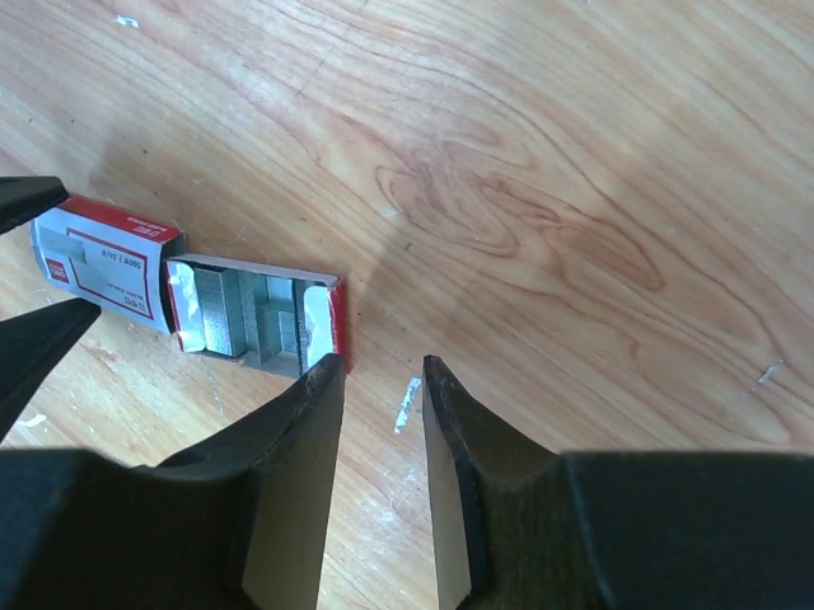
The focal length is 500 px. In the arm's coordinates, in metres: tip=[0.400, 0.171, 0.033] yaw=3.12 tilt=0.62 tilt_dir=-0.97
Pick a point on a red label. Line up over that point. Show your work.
Red label: at (57, 272)
Where the gripper would land: (402, 345)
Offset right in the image ≈ -0.149 m
Offset up in the image ≈ 0.010 m
Image right, in the arm's axes = (cos(yaw), sin(yaw)) = (cos(3.12), sin(3.12)) = (-1.000, 0.022)
Image up, in the arm's axes = (-sin(yaw), cos(yaw)) = (-0.022, -1.000)
Move = offset right × image right + offset up × image up = -0.149 × (-1.000, 0.022) + 0.010 × (-0.022, -1.000) = (0.149, -0.013) m
Goal = tip + move = (0.400, 0.171) + (0.149, -0.013) = (0.549, 0.158) m
Length of the move = √(0.149² + (-0.013)²) = 0.150 m
Already lined up (within 0.02 m)? 0.150 ≥ 0.02, so no
